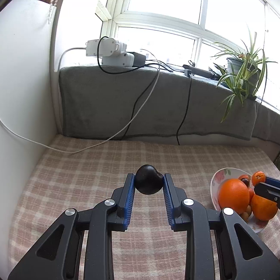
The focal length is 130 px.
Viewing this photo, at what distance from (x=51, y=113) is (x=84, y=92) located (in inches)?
4.84

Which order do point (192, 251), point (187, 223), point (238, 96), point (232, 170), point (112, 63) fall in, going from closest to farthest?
point (192, 251), point (187, 223), point (238, 96), point (232, 170), point (112, 63)

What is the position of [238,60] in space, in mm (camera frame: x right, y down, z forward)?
(318, -267, 285)

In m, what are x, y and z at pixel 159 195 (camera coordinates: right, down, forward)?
(0.037, 0.106, 0.238)

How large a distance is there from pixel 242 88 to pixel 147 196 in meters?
0.32

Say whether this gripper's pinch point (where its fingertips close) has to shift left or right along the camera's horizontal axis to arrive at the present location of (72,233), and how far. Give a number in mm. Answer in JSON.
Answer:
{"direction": "left", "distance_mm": 47}

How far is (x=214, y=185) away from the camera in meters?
0.23

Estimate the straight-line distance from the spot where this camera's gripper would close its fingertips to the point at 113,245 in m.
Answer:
0.13

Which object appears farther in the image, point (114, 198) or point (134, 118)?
point (134, 118)

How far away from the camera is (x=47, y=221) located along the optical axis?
0.15 meters

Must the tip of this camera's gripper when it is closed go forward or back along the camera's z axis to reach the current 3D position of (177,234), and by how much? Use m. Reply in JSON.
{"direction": "forward", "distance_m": 0.040}

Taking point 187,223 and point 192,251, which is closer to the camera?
point 192,251

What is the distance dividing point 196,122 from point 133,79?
0.22 meters

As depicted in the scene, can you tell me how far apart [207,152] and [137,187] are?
1.082 feet

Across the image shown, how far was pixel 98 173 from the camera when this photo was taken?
26.5 cm

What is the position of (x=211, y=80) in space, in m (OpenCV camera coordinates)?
(0.230, -0.197, 0.357)

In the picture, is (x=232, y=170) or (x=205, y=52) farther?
(x=205, y=52)

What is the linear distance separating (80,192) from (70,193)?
2.1cm

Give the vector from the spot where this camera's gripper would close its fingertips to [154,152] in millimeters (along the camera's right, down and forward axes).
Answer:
(29, -5, 213)

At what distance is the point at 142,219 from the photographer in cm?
19.4

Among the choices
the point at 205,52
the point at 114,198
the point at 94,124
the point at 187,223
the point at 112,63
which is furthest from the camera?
the point at 205,52

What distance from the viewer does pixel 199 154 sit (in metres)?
0.35

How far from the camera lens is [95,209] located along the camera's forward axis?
0.235ft

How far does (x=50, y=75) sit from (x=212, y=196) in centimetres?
47.4

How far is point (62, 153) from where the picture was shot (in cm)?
29.8

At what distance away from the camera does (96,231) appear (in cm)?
5.4

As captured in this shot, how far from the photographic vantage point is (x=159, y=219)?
0.19 metres
